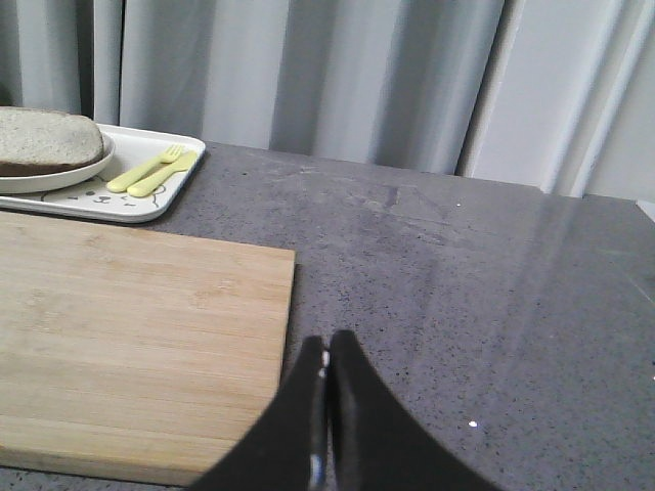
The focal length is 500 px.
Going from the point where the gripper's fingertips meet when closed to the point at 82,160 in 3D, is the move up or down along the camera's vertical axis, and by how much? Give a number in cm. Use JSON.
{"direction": "up", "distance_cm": 11.0}

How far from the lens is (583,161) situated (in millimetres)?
764

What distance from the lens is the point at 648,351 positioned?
441 millimetres

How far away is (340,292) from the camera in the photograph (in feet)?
1.483

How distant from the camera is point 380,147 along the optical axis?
2.638ft

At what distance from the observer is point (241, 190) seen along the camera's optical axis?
0.625 meters

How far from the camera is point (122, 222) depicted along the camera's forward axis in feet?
1.668

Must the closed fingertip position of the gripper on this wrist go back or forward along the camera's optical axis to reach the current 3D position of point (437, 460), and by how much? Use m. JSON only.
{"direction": "back", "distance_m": 0.049}

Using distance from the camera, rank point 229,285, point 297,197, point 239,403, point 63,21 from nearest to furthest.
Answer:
1. point 239,403
2. point 229,285
3. point 297,197
4. point 63,21

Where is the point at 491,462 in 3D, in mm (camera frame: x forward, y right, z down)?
(309, 102, 139)

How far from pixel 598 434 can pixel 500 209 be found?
396mm

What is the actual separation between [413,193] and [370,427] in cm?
64.6

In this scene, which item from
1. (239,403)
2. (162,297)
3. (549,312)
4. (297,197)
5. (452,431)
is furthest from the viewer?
(297,197)

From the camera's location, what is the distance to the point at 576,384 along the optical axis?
0.387 metres

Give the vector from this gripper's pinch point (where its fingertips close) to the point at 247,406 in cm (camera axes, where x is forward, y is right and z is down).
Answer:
(18.3, -4.9, 7.0)

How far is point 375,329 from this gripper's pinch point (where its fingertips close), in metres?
0.300

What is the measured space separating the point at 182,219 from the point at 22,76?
0.419 m

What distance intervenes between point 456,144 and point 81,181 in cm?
53.9

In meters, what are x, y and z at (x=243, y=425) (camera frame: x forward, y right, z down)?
(0.288, -0.046, 0.109)

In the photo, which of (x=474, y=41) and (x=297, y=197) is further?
(x=474, y=41)

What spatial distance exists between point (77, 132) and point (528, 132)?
2.018ft

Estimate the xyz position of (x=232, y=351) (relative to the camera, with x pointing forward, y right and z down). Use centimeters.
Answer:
(33.9, -6.1, 7.9)

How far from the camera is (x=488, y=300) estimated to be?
1.570ft

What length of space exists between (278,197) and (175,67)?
0.992 feet

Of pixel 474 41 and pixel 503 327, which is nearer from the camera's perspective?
pixel 503 327

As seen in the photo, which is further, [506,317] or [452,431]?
[506,317]

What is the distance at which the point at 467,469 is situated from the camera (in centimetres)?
6.5
